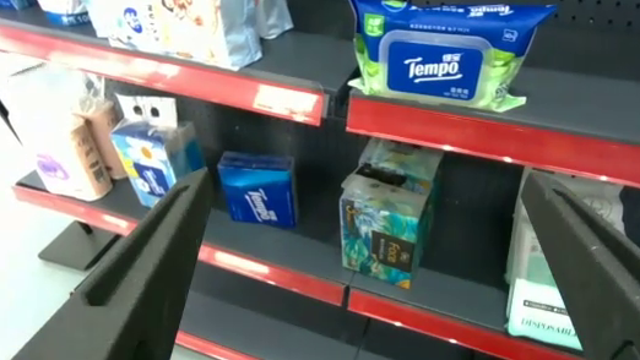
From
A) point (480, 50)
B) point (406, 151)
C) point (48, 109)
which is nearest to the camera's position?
point (480, 50)

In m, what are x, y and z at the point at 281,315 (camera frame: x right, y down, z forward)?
(-0.110, 0.388, 1.148)

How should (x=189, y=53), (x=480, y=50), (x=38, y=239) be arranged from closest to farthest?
(x=480, y=50) → (x=189, y=53) → (x=38, y=239)

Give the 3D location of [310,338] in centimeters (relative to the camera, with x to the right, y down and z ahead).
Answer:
(-2.5, 43.4, 108.8)

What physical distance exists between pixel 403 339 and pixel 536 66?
0.784 meters

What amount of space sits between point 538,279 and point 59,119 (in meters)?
1.066

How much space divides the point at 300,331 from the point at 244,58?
80.9 centimetres

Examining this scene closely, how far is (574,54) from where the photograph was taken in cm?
54.3

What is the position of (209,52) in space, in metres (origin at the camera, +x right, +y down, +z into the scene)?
(-0.142, -0.164, 0.536)

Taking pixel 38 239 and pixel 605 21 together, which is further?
pixel 38 239

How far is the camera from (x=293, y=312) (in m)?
1.149

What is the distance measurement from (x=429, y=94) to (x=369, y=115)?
0.074m

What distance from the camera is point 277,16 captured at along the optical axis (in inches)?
24.21

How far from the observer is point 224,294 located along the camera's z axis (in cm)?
121.9

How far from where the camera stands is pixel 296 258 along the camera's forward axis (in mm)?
836

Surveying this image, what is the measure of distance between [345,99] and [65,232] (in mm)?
2168

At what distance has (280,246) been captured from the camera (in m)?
0.869

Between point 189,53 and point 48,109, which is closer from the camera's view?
point 189,53

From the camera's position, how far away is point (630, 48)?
1.796 ft

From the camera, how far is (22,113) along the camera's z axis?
973mm

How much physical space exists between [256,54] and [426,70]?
239mm

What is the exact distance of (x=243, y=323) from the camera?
1145 millimetres

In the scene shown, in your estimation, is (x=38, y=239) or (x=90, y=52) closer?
(x=90, y=52)
